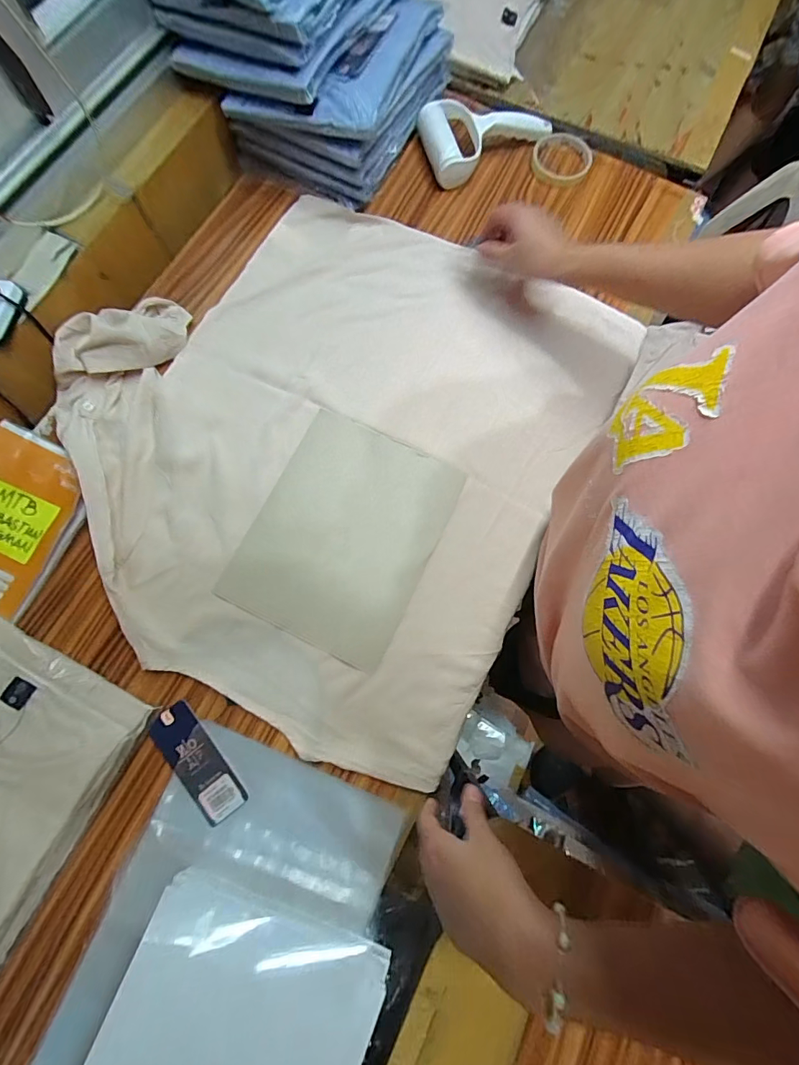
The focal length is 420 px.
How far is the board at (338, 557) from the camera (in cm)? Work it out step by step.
Endpoints: (391, 438), (293, 636)
True size ≈ 25.5 cm
Size in pixels = sqrt((391 - 293)^2 + (636 - 438)^2) = 221 px
Distance from the camera = focal length * true size / size in pixels = 420 * 25.5 / 221 = 48.5 cm
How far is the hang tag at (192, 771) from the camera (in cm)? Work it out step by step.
Endpoints: (161, 710), (233, 813)
True size ≈ 12.6 cm
Size in pixels = sqrt((233 - 161)^2 + (813 - 710)^2) = 126 px
Distance from the camera = focal length * true size / size in pixels = 420 * 12.6 / 126 = 42.0 cm
